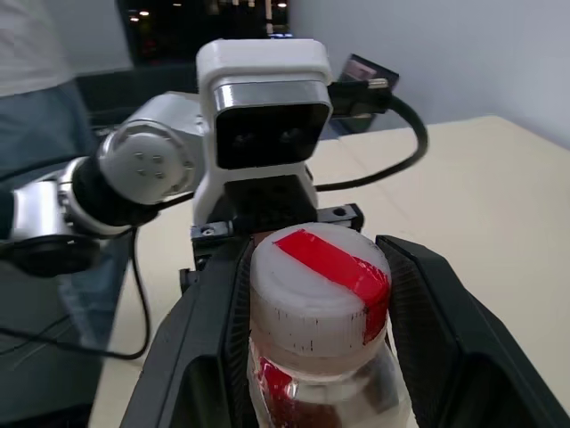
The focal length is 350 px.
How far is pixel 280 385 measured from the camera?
95 millimetres

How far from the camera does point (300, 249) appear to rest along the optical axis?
0.294 ft

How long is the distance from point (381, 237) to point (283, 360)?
0.041 m

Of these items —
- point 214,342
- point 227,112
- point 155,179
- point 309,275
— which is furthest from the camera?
point 155,179

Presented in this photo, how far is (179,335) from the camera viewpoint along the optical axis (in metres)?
0.062

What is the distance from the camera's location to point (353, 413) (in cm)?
9.4

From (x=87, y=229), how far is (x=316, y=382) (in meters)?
0.236

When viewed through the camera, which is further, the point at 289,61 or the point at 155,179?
the point at 155,179

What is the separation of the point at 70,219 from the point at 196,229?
0.162m

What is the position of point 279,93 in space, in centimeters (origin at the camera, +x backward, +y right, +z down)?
(-11.2, 0.0, -3.9)

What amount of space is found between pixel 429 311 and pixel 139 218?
24.3 centimetres

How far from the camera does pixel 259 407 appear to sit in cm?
10.3

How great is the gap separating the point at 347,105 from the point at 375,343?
9.0 cm

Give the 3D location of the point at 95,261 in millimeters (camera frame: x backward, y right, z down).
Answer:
(-293, -153, 40)

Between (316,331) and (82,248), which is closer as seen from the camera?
(316,331)

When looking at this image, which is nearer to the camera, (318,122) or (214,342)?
(214,342)

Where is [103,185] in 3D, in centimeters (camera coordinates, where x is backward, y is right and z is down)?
(-24.0, -12.0, -1.9)

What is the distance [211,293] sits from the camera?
70mm

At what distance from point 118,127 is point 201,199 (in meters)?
0.096

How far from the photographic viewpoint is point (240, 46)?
114mm

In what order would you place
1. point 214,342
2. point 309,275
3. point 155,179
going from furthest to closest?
1. point 155,179
2. point 309,275
3. point 214,342

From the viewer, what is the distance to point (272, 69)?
0.113 m

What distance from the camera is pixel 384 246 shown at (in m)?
0.094
